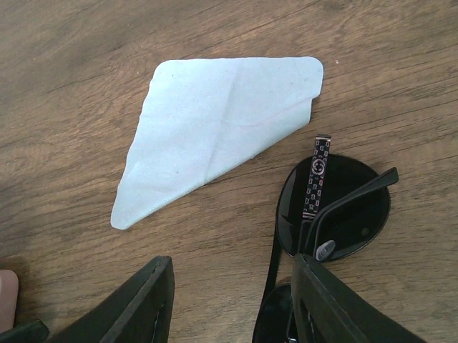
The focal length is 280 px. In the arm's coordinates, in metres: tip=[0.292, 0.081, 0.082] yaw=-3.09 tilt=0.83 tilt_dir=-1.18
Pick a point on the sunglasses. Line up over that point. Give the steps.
Sunglasses: at (334, 206)
Where the gripper would land: (274, 270)
Offset right in the picture ≈ 0.036 m
Offset up in the picture ≈ 0.029 m
Picture right, in the arm's axes = (cos(yaw), sin(yaw)) = (cos(-3.09), sin(-3.09)) = (-0.999, -0.052)
Picture up, in the arm's axes = (-sin(yaw), cos(yaw)) = (0.052, -0.999)
Move = offset right * picture right + offset up * picture up = 0.036 * (-0.999, -0.052) + 0.029 * (0.052, -0.999) = (-0.034, -0.031) m
New position = tip + move = (0.292, 0.081) + (-0.034, -0.031) = (0.258, 0.050) m
Distance to move = sqrt((-0.034)^2 + (-0.031)^2) = 0.046 m
Already lined up (within 0.02 m)? 0.046 >= 0.02, so no
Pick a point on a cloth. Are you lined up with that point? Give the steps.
Cloth: at (215, 128)
Where the gripper would land: (274, 270)
Offset right in the picture ≈ -0.036 m
Offset up in the picture ≈ 0.094 m
Picture right, in the arm's axes = (cos(yaw), sin(yaw)) = (cos(-3.09), sin(-3.09)) = (-0.999, -0.052)
Picture up, in the arm's axes = (-sin(yaw), cos(yaw)) = (0.052, -0.999)
Move = offset right * picture right + offset up * picture up = -0.036 * (-0.999, -0.052) + 0.094 * (0.052, -0.999) = (0.041, -0.092) m
New position = tip + move = (0.292, 0.081) + (0.041, -0.092) = (0.333, -0.011) m
Distance to move = sqrt(0.041^2 + (-0.092)^2) = 0.101 m
Lined up (within 0.02 m)? 0.101 >= 0.02, so no
